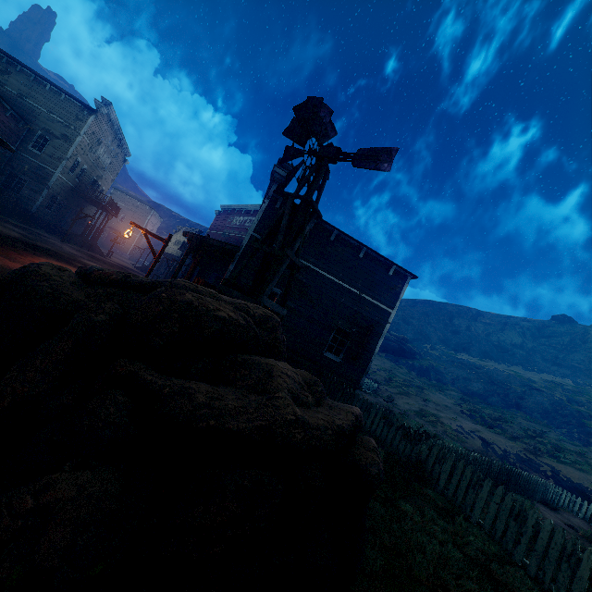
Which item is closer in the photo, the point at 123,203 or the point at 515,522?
the point at 515,522

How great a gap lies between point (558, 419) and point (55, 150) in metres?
59.1

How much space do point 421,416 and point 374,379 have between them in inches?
368

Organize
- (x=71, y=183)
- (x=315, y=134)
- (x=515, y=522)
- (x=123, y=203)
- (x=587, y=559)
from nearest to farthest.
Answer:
(x=587, y=559), (x=515, y=522), (x=315, y=134), (x=71, y=183), (x=123, y=203)

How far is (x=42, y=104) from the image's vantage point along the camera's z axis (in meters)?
24.2

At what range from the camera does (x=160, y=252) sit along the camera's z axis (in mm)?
12664

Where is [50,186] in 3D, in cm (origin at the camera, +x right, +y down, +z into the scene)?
(-2057, -918, 2480)

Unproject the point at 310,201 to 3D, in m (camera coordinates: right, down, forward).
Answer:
(0.38, -2.52, 7.87)

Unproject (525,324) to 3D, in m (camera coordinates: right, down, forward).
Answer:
(49.75, 6.11, 64.06)

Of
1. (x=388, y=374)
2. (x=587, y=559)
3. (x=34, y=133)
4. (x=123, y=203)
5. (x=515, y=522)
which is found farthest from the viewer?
(x=123, y=203)

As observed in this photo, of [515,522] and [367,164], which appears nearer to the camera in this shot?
[515,522]

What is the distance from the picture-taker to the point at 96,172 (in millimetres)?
32000

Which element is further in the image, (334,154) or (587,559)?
(334,154)

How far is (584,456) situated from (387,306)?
26014mm

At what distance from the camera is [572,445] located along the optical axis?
29250 millimetres

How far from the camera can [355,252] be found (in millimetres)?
14234

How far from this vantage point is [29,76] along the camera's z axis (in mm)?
23719

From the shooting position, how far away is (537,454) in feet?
76.4

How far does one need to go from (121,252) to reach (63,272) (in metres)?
72.8

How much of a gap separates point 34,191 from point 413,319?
67.3 metres

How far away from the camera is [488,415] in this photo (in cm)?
3200

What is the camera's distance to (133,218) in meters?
57.5

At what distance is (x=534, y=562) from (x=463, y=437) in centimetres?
2163
